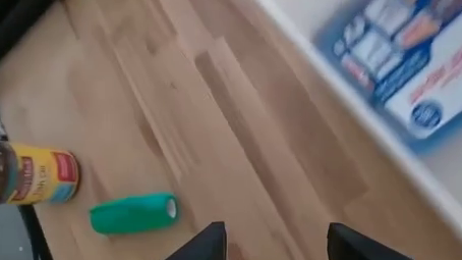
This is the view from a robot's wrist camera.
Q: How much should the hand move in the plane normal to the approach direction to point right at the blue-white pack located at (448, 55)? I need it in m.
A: Right: 0.134 m; up: 0.056 m.
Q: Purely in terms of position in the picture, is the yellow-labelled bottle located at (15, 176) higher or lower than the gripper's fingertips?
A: Higher.
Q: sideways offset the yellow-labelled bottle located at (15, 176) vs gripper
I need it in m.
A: Left: 0.272 m.
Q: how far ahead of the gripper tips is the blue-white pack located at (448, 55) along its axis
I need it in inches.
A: 6.4 in.
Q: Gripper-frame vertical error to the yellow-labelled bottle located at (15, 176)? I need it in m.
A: Down: 0.069 m.
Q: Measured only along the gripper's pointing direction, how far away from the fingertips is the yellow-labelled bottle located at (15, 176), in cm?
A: 24.5 cm.
